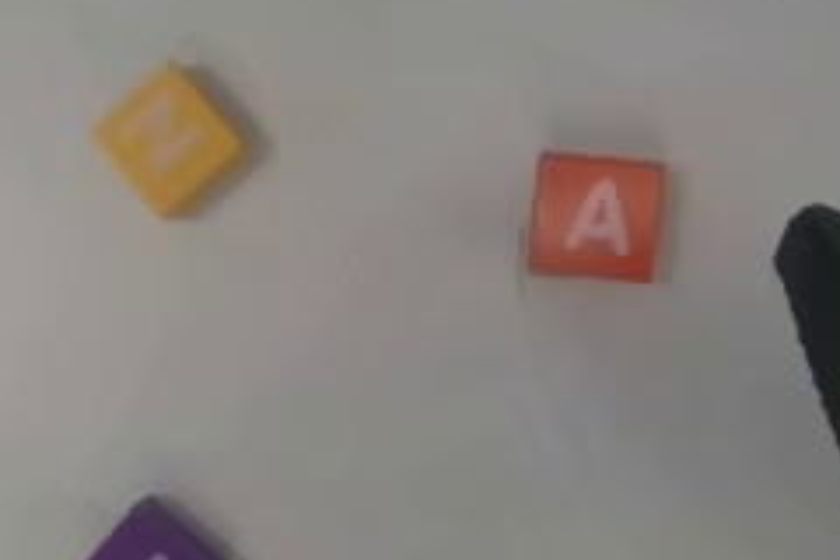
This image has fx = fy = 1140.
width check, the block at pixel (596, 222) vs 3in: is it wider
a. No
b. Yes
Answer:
a
